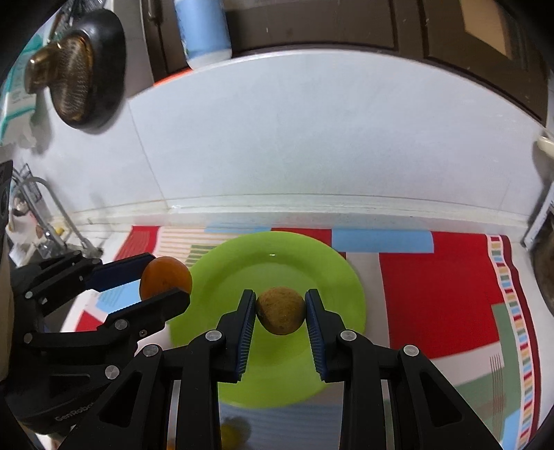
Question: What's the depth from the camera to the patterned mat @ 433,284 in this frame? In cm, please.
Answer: 21.9 cm

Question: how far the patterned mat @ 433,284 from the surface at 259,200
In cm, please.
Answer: 26.7 cm

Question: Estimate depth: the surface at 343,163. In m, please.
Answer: 0.243 m

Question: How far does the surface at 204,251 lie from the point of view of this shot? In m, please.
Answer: 0.307 m

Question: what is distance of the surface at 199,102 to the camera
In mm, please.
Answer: 207 mm

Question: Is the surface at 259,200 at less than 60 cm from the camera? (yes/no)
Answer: yes

